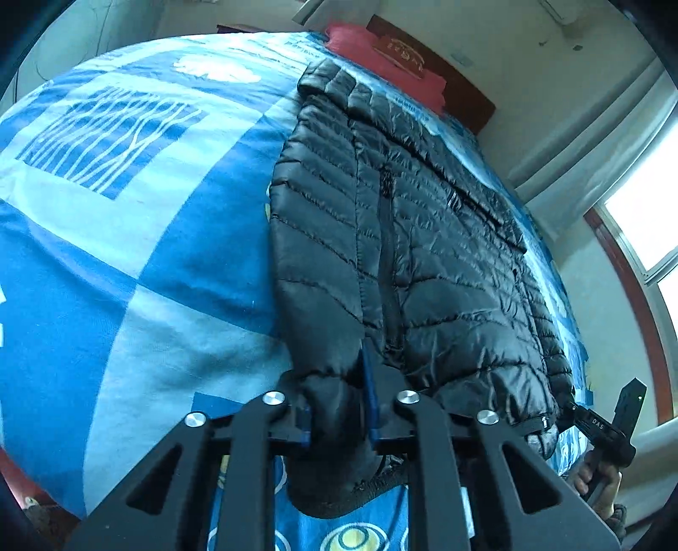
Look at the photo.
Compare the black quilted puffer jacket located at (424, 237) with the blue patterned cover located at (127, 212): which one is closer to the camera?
the blue patterned cover
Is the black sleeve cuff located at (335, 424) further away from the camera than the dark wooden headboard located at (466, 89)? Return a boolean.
false
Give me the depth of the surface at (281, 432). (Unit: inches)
about 2.6 inches
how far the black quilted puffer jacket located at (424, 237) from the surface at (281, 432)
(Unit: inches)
about 7.7 inches
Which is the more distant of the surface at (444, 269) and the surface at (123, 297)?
the surface at (444, 269)
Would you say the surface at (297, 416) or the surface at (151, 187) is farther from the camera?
the surface at (151, 187)
